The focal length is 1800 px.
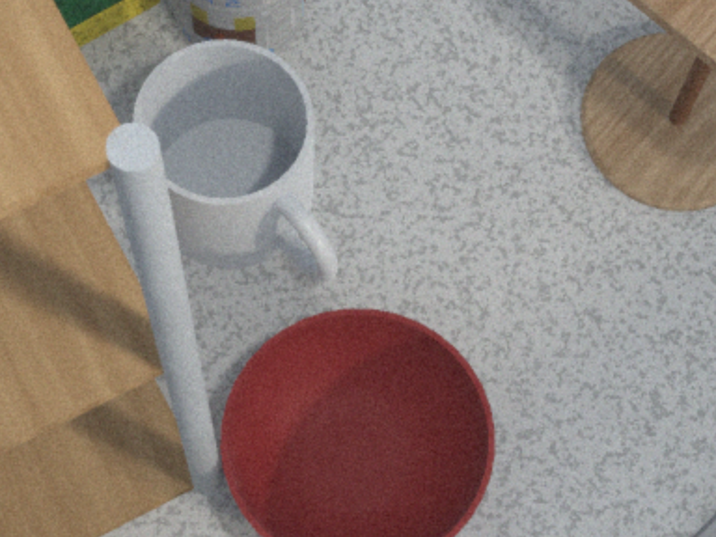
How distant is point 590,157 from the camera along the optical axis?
89.2 centimetres

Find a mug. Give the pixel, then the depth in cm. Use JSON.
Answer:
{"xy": [235, 150], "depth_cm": 88.3}

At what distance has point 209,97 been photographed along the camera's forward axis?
2.831ft

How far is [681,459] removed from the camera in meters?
0.842

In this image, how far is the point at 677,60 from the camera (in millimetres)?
903

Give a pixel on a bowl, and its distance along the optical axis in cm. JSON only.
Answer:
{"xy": [357, 442], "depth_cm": 83.6}
